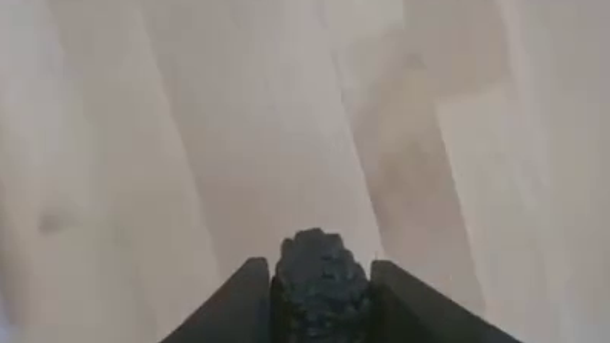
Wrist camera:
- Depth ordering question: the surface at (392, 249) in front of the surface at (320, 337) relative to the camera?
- no
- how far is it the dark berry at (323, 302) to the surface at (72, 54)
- I'd say 23.8 cm.
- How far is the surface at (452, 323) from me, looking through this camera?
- Somewhere near 7.6 cm.
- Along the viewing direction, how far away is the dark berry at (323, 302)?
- The dark berry at (323, 302) sits about 9.4 cm away.
